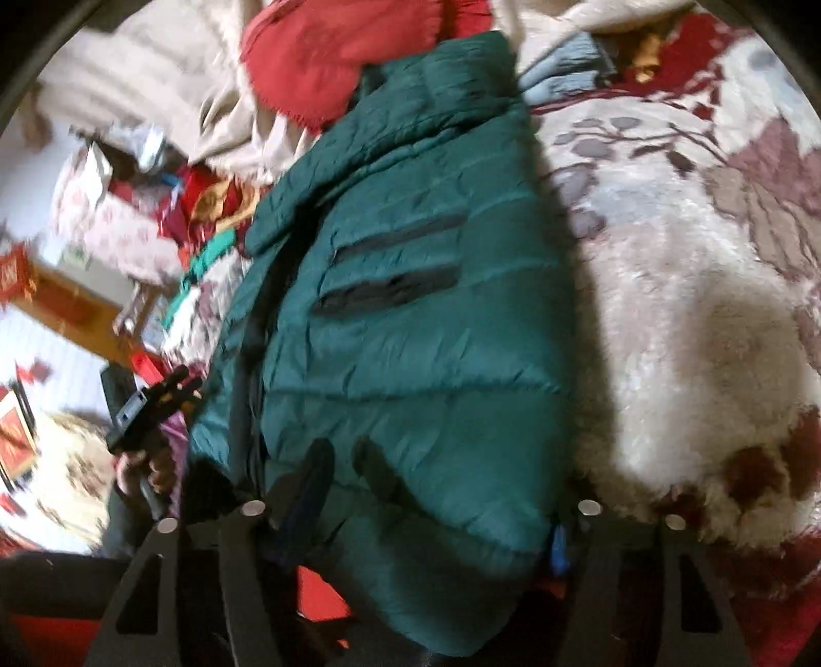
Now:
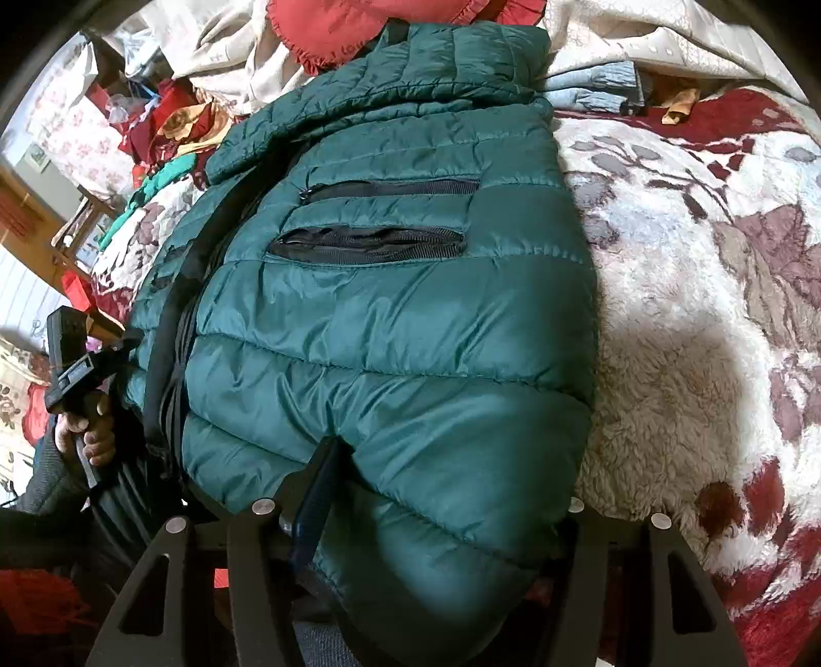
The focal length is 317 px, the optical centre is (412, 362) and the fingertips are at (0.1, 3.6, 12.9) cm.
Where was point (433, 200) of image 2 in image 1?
[431, 241]
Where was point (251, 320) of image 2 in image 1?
[305, 374]
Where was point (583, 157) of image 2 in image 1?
[565, 151]
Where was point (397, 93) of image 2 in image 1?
[388, 141]
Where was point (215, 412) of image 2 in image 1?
[287, 455]
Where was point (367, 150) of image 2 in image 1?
[375, 204]
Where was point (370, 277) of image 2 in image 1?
[386, 320]
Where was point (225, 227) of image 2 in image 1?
[274, 296]
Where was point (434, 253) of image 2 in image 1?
[434, 289]
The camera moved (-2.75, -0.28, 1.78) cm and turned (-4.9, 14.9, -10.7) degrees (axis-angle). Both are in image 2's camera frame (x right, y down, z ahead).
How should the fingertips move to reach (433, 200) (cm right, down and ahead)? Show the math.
In image 1: (431, 241)
Lens distortion: small
Without the rotation = (431, 241) rotated by (4.9, -14.9, 10.7) degrees = (373, 206)
Disparity in x = 373 - 433 = -60 px
Pixels from centre = 373 - 412 = -39 px
Depth = (focal length * move right - pixels from centre * move ahead) / disparity = (317 * (-2.75) - (-39) * 1.78) / (-60) = (-871.75 - (-69.42)) / (-60) = -802.33 / (-60) = 13.4 cm
Right of the camera ~ 1.0 cm
Down from the camera ~ -7.5 cm
From the fingertips = (right, down, depth) - fingertips = (1.0, -7.5, 13.4) - (0.1, 3.6, 12.9) = (0.9, -11.1, 0.5) cm
Between the fingers? no
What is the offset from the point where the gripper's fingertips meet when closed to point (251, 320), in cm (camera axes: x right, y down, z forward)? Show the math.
In image 1: (305, 374)
Lens distortion: too large to triangulate
Depth by eye ~ 14.1 cm
Right of the camera ~ -8.0 cm
Down from the camera ~ -2.0 cm
From the fingertips = (right, down, depth) - fingertips = (-8.0, -2.0, 14.1) - (0.1, 3.6, 12.9) = (-8.1, -5.6, 1.2) cm
Between the fingers? no
